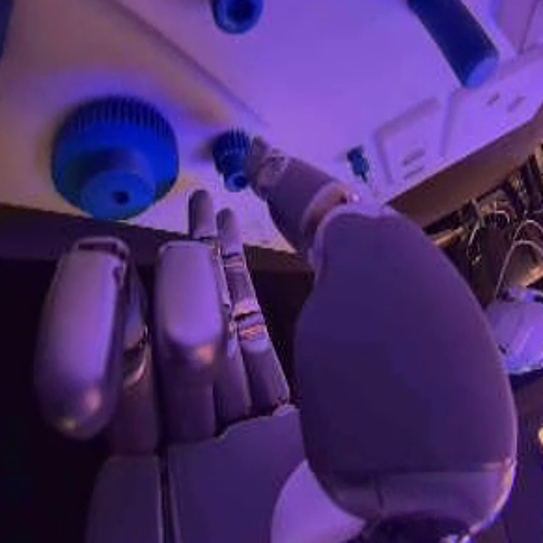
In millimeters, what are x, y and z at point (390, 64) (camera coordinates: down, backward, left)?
(-86, -103, -60)

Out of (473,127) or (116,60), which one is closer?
(116,60)

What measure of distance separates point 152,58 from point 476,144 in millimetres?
326

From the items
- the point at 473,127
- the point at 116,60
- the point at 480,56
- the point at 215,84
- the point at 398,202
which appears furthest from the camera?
the point at 398,202

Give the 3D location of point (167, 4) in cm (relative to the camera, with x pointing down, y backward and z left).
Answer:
(-6.4, -5.7, 3.4)

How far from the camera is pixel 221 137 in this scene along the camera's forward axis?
0.125 metres

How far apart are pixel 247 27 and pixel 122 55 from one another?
0.165ft

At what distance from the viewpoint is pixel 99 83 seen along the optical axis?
0.074 meters

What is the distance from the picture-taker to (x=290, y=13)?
7.1 centimetres

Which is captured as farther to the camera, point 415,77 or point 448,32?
point 415,77

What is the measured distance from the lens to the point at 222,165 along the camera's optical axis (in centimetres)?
12.5

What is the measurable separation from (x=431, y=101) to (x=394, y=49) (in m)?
0.070

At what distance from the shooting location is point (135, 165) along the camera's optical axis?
0.312ft

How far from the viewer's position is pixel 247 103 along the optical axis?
0.109 m

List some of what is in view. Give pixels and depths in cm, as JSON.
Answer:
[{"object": "small blue gear", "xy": [114, 153], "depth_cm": 8.8}]

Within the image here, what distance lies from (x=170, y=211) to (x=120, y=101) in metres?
0.090

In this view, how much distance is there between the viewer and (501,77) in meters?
0.116

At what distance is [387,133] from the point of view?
0.160 meters
